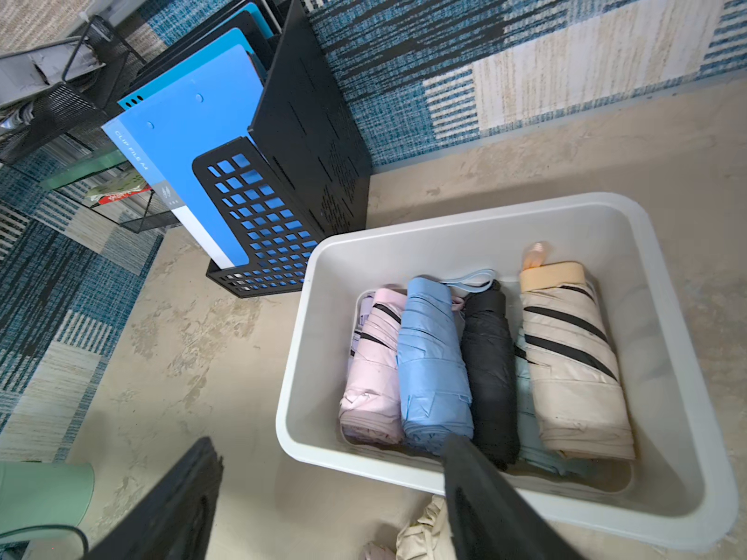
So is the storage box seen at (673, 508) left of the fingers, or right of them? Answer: right
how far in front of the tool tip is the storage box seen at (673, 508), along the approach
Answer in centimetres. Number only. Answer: 4.2
